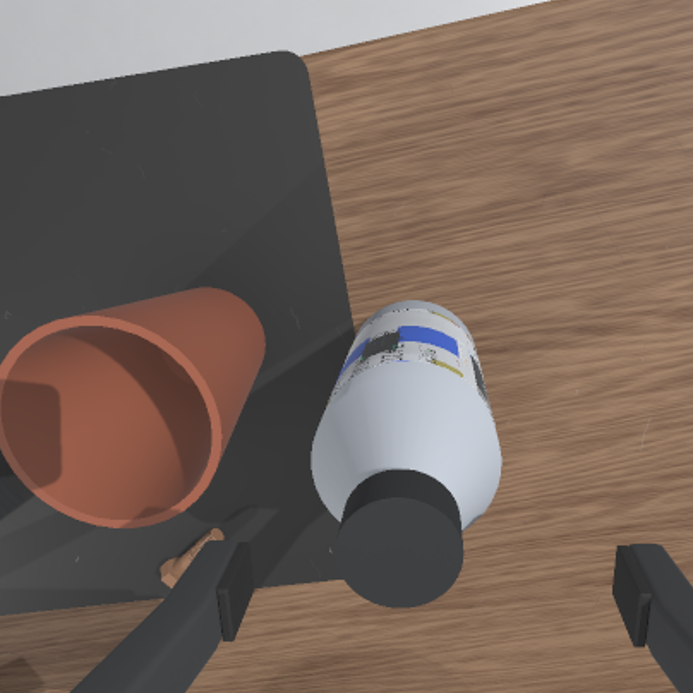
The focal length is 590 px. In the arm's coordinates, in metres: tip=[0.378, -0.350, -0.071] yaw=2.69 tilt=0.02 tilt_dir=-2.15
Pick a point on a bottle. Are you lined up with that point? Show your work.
Bottle: at (407, 453)
Spot straight below the gripper: (431, 547)
Offset right in the image ≈ -0.006 m
Offset up in the image ≈ 0.014 m
Image right, in the arm's axes = (cos(yaw), sin(yaw)) = (cos(2.69), sin(2.69)) = (-0.900, 0.436)
Image up, in the arm's axes = (-sin(yaw), cos(yaw)) = (-0.436, -0.900)
Move = offset right × image right + offset up × image up = -0.006 × (-0.900, 0.436) + 0.014 × (-0.436, -0.900) = (-0.001, -0.015) m
New position = tip + move = (0.378, -0.350) + (-0.001, -0.015) = (0.377, -0.365) m
Length of the move = √((-0.001)² + (-0.015)²) = 0.015 m
Lined up (within 0.02 m)? 0.015 < 0.02, so yes
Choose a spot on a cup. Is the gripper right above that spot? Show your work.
Cup: at (127, 403)
Spot straight below the gripper: (431, 547)
Offset right in the image ≈ -0.121 m
Offset up in the image ≈ -0.007 m, ignoring height (the point only appears above the landing spot because of the viewpoint)
Image right, in the arm's axes = (cos(yaw), sin(yaw)) = (cos(2.69), sin(2.69)) = (-0.900, 0.436)
Image up, in the arm's axes = (-sin(yaw), cos(yaw)) = (-0.436, -0.900)
Move = offset right × image right + offset up × image up = -0.121 × (-0.900, 0.436) + (-0.007) × (-0.436, -0.900) = (0.112, -0.046) m
New position = tip + move = (0.378, -0.350) + (0.112, -0.046) = (0.490, -0.396) m
Length of the move = √(0.112² + (-0.046)²) = 0.121 m
Lined up (within 0.02 m)? 0.121 ≥ 0.02, so no
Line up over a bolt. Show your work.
Bolt: at (179, 563)
Spot straight below the gripper: (431, 547)
Offset right in the image ≈ -0.123 m
Offset up in the image ≈ -0.104 m
Image right, in the arm's axes = (cos(yaw), sin(yaw)) = (cos(2.69), sin(2.69)) = (-0.900, 0.436)
Image up, in the arm's axes = (-sin(yaw), cos(yaw)) = (-0.436, -0.900)
Move = offset right × image right + offset up × image up = -0.123 × (-0.900, 0.436) + (-0.104) × (-0.436, -0.900) = (0.156, 0.040) m
New position = tip + move = (0.378, -0.350) + (0.156, 0.040) = (0.534, -0.310) m
Length of the move = √(0.156² + 0.040²) = 0.161 m
Lined up to begin with (within 0.02 m)? 0.161 ≥ 0.02, so no
